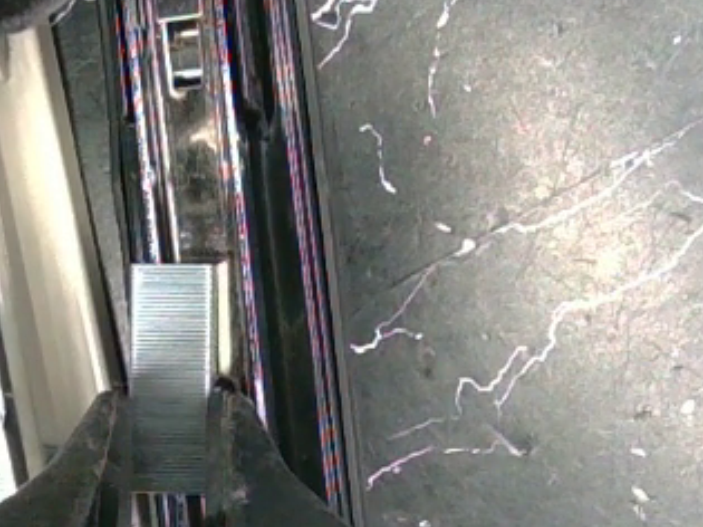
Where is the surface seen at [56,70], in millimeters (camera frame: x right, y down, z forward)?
(-56, -36, 178)

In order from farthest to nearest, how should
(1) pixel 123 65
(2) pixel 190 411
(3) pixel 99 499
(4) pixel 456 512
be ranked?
(4) pixel 456 512
(1) pixel 123 65
(2) pixel 190 411
(3) pixel 99 499

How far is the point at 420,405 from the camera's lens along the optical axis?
0.594 ft

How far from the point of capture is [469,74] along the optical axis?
175mm

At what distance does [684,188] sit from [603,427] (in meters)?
0.044

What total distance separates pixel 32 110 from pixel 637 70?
0.350ft

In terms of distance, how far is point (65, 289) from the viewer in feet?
0.582

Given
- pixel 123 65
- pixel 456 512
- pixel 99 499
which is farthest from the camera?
pixel 456 512

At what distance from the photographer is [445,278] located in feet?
0.585

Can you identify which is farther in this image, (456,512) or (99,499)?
(456,512)

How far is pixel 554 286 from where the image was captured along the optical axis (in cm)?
17.7

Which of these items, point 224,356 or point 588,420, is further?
point 588,420

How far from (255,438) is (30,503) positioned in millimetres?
33

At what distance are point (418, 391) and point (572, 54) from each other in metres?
0.065

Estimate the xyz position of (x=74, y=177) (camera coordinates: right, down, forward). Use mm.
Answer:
(-53, -16, 179)

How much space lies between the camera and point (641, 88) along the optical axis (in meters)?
0.173

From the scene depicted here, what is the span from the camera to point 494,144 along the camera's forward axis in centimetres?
17.6

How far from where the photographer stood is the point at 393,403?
181 millimetres

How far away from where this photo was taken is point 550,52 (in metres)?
0.174

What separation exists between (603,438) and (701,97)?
6.1 cm

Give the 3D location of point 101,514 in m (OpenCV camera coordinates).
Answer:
(-0.026, 0.026, 0.096)

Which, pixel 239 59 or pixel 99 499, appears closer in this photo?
pixel 99 499

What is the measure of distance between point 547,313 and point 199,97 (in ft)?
0.237
